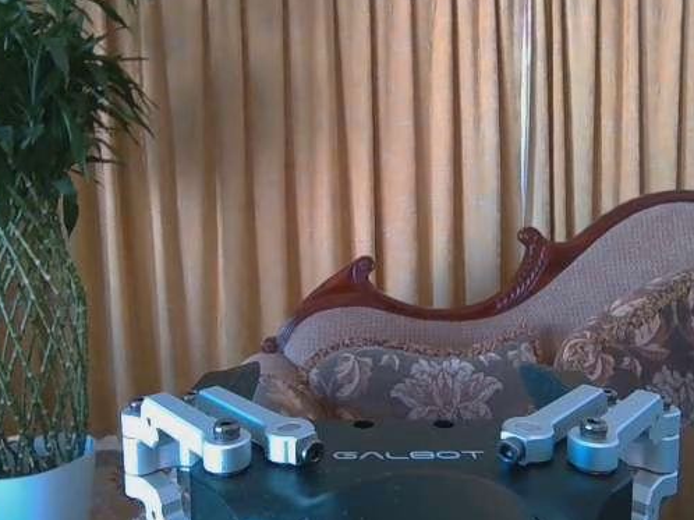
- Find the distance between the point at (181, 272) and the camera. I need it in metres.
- about 2.359 m
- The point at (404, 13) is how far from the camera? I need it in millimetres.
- about 2237 mm
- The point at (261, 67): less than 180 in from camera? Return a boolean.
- true
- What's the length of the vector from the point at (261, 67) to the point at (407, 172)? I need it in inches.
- about 29.4 in
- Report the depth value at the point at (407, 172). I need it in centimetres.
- about 229.8 cm
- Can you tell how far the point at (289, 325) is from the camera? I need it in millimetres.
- about 1804 mm
